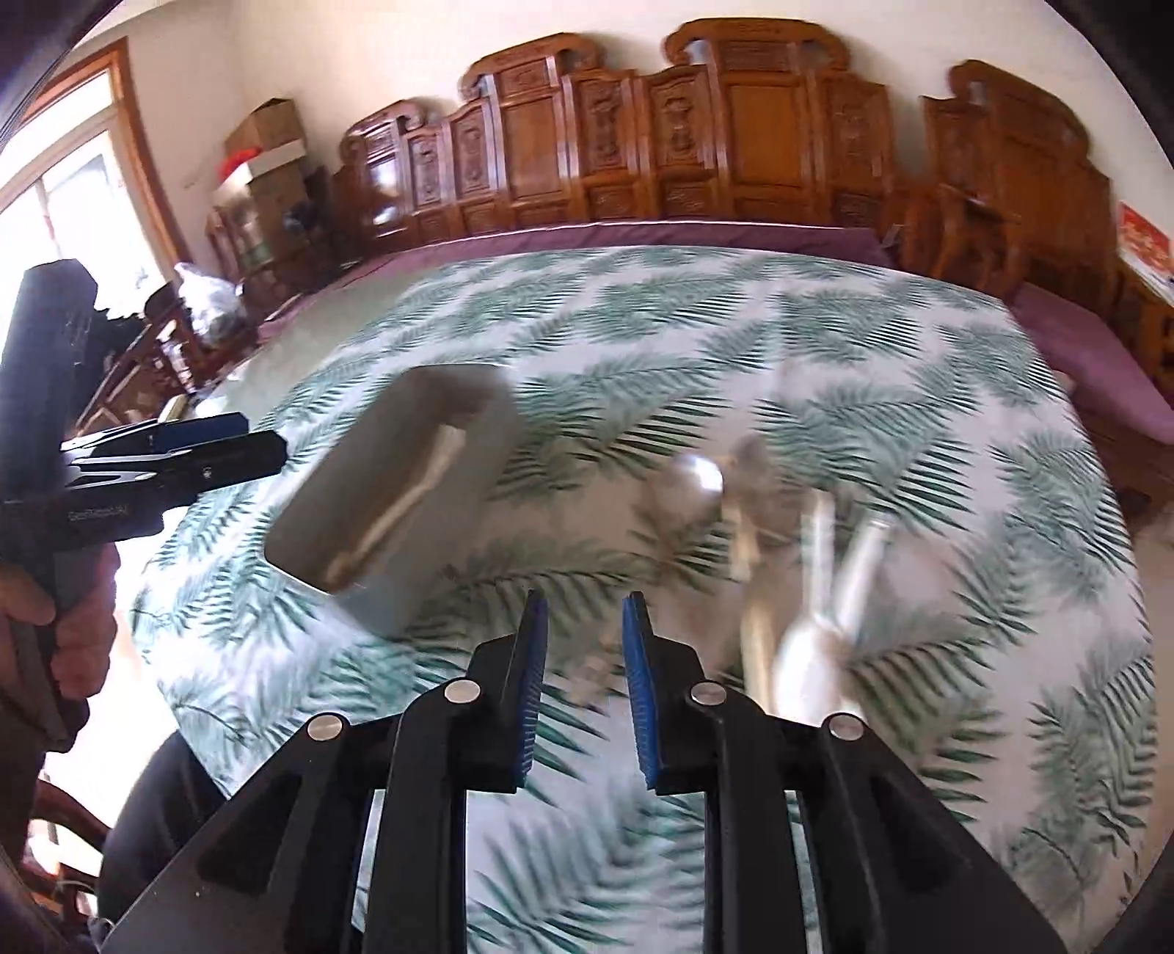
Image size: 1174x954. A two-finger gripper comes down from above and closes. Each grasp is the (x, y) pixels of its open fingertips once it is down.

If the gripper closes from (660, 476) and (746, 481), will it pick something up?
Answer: Yes

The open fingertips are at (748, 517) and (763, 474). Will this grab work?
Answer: No

